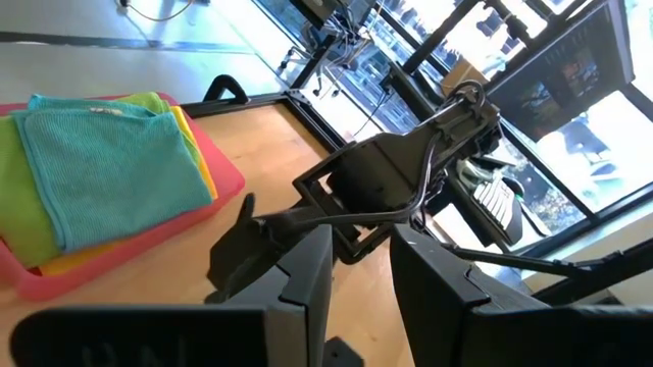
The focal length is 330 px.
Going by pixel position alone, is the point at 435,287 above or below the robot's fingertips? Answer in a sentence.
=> In the photo, the point at 435,287 is below the robot's fingertips.
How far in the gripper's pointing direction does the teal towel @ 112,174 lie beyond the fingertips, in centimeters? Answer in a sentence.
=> Along the tool axis, the teal towel @ 112,174 sits beyond the tool tip by 21.8cm.
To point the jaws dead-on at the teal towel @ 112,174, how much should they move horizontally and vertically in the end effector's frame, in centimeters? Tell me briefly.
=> It's 23.0cm left and 4.6cm down.
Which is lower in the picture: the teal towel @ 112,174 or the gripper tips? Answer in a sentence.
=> The gripper tips are lower in the picture.
